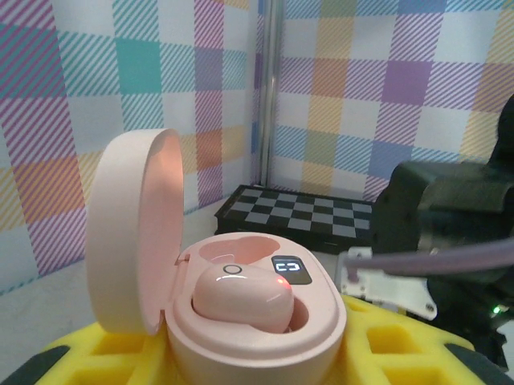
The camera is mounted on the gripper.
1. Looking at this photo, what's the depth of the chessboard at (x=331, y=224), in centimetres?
Roughly 58.3 cm.
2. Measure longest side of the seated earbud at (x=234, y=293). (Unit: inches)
Roughly 0.8 in.
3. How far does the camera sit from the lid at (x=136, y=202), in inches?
Roughly 1.8 in.
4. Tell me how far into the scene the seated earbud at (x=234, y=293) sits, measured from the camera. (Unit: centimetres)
Roughly 6.1 cm.
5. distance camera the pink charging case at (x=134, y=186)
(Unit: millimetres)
Roughly 48 mm.
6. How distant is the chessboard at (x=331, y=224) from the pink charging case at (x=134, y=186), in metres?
Roughly 0.563 m.
